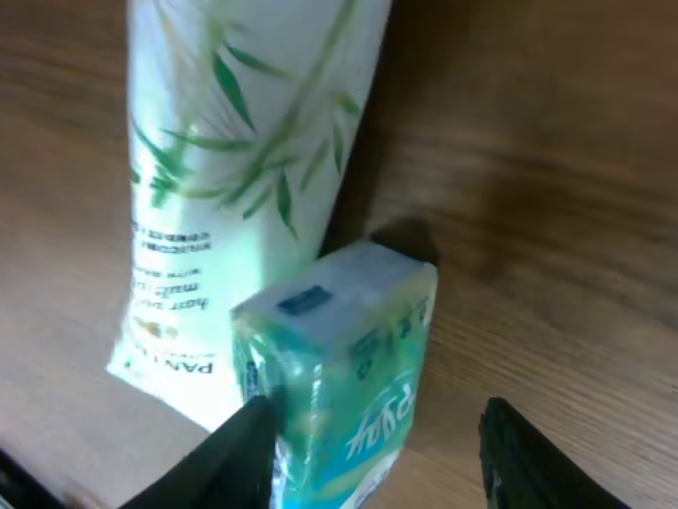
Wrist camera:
camera range to pixel 198,373 (millimeters) = 139
camera range to pixel 439,361 (millimeters) = 132
camera range to the tube seen at 230,185 (millimeters) = 99
camera range to the pack seen at 343,373 (millimeters) = 88
camera range to pixel 161,214 (millimeters) = 100
